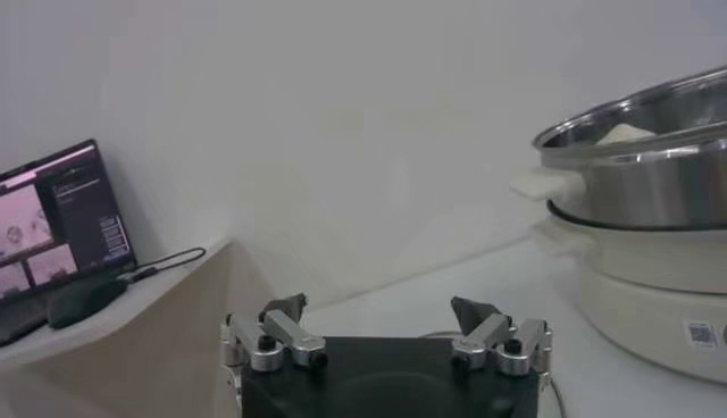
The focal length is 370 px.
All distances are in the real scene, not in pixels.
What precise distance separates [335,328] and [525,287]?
31.5 cm

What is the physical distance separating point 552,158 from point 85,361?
3.338ft

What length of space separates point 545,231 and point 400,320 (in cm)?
28.3

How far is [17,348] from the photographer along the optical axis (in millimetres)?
446

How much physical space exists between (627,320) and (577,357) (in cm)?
7.1

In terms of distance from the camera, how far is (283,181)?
2.333 feet

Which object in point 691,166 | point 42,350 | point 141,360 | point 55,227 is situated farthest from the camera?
point 141,360

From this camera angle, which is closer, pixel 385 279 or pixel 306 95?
pixel 306 95

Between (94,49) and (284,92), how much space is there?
14.45 inches

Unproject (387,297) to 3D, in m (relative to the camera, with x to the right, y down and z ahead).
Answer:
(0.041, 0.157, 0.682)

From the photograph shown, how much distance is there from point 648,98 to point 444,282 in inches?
15.37

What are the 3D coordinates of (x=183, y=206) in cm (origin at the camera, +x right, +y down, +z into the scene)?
(-36.2, -0.9, 74.0)

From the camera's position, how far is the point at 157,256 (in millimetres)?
767

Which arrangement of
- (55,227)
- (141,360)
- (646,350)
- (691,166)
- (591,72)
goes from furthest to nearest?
(141,360) → (55,227) → (591,72) → (646,350) → (691,166)

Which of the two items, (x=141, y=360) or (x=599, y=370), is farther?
(x=141, y=360)

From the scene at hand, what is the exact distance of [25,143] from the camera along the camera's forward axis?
73.9 centimetres

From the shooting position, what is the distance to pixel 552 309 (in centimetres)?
48.1

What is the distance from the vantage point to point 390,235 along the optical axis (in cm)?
71.7

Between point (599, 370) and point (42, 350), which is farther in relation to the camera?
point (42, 350)

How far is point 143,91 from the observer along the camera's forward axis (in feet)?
2.283

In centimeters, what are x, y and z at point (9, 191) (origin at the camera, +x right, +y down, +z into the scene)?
(-71.0, -3.9, 73.9)

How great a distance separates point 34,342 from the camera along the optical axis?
1.457 ft

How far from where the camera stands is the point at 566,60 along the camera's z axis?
62.0cm
